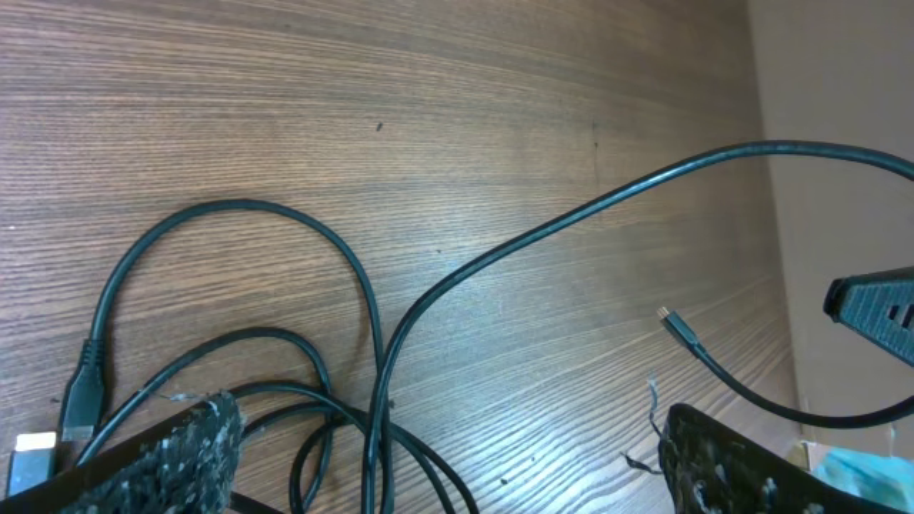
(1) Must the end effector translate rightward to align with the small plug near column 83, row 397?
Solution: No
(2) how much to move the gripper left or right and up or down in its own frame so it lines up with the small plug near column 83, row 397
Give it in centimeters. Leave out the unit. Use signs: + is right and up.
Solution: -16.6, -7.4
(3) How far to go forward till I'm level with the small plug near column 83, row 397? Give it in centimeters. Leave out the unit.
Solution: 8.5
